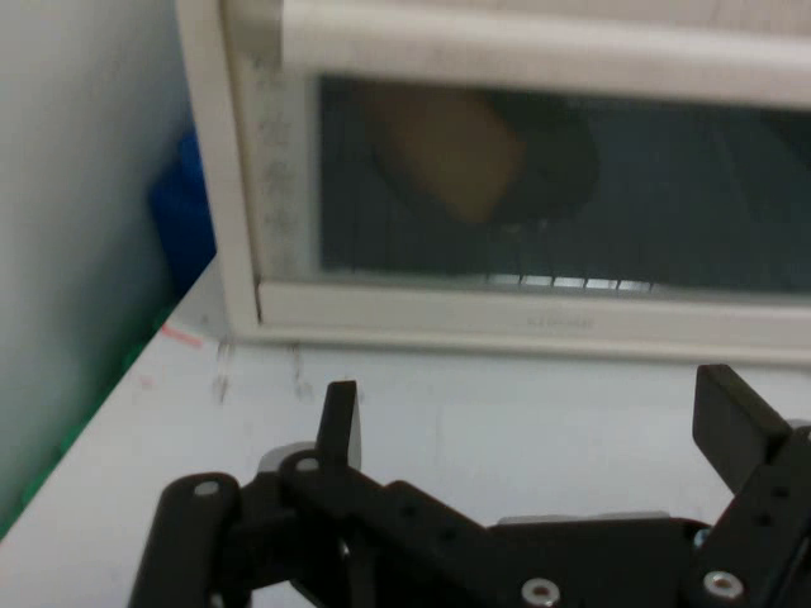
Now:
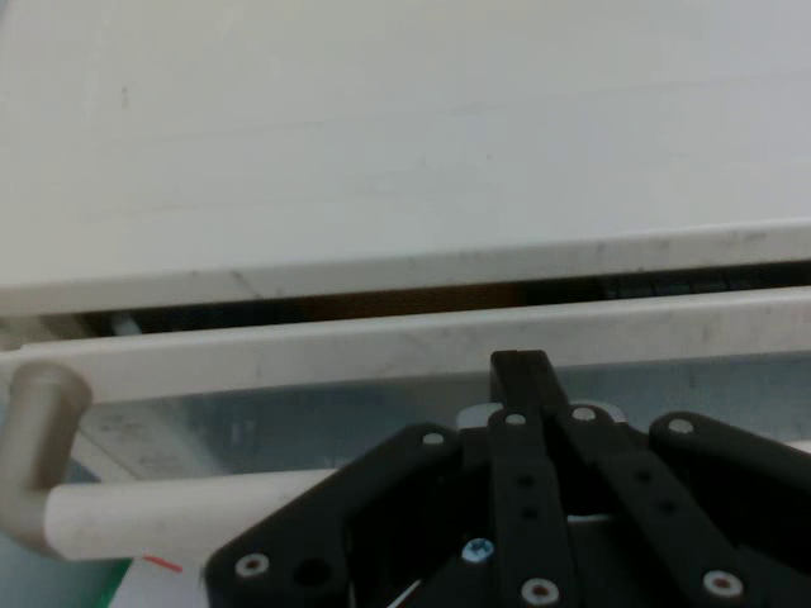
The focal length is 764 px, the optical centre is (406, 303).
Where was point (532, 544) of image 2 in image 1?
on the gripper
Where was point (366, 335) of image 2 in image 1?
out of view
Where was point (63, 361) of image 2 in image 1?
out of view
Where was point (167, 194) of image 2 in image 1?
out of view
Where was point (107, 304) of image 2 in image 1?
out of view
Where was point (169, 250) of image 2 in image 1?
out of view
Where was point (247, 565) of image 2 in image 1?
on the gripper
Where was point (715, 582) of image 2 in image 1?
on the gripper
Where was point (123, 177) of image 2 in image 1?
out of view
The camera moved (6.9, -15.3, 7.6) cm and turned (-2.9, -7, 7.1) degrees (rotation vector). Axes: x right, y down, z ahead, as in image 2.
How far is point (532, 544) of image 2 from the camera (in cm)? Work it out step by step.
In image 1: it moves with the camera, so can't triangulate
Estimated depth ≈ 10.2 cm
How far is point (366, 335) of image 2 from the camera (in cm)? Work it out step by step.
In image 1: out of view, so can't triangulate
Estimated depth ≈ 20.6 cm
